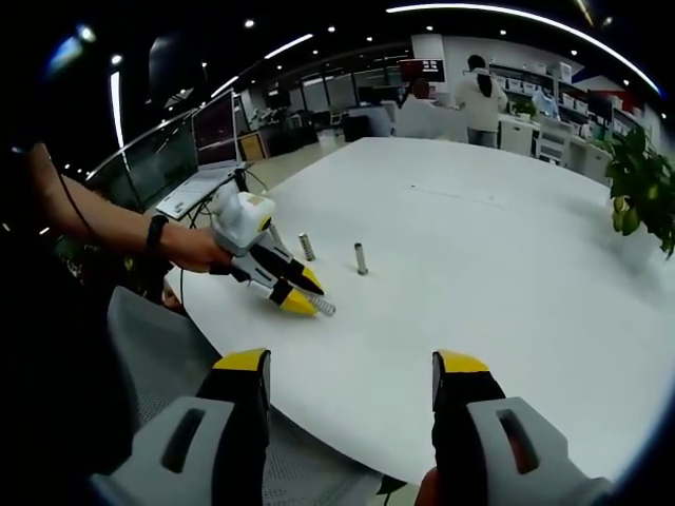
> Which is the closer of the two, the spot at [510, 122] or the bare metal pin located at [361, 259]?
the bare metal pin located at [361, 259]
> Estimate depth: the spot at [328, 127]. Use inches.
192.2 inches
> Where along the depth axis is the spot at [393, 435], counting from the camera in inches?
6.9 inches
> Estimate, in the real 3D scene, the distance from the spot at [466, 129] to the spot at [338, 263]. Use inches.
50.0 inches
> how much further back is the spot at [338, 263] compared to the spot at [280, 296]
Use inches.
4.6 inches
